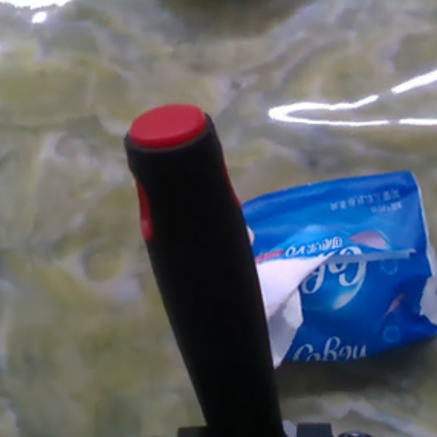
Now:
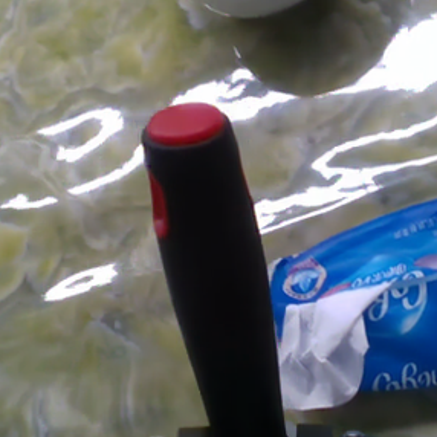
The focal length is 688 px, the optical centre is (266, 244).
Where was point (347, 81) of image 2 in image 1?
[279, 26]
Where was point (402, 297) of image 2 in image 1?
[339, 272]
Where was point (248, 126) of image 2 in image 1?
[164, 55]
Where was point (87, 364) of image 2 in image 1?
out of view
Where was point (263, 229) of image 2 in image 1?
hidden
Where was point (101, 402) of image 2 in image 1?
out of view
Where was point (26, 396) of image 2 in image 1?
out of view
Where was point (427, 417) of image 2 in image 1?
[337, 388]
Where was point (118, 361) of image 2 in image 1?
out of view
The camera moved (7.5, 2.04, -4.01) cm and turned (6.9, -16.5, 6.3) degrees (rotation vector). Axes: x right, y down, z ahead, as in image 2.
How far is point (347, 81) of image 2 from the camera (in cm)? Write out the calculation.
Same point in image 1: (279, 26)
Lens distortion: small
With the camera's turn undone = (279, 26) rotated by (-6.9, 16.5, -6.3) degrees = (460, 96)
Parallax in x = 460 - 347 = 113 px
Pixels from centre = 460 - 266 = 194 px
Depth = (focal length × move right - pixels from centre × move ahead) / parallax = (688 × 7.5 - 194 × (-4.01)) / 113 = (5160 - (-777.94)) / 113 = 5937.94 / 113 = 52.5 cm
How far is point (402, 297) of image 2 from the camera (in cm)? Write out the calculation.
Same point in image 1: (339, 272)
Lens distortion: small
With the camera's turn undone = (339, 272) rotated by (-6.9, 16.5, -6.3) degrees = (562, 341)
Parallax in x = 562 - 402 = 160 px
Pixels from centre = 562 - 266 = 296 px
Depth = (focal length × move right - pixels from centre × move ahead) / parallax = (688 × 7.5 - 296 × (-4.01)) / 160 = (5160 - (-1186.96)) / 160 = 6346.96 / 160 = 39.7 cm
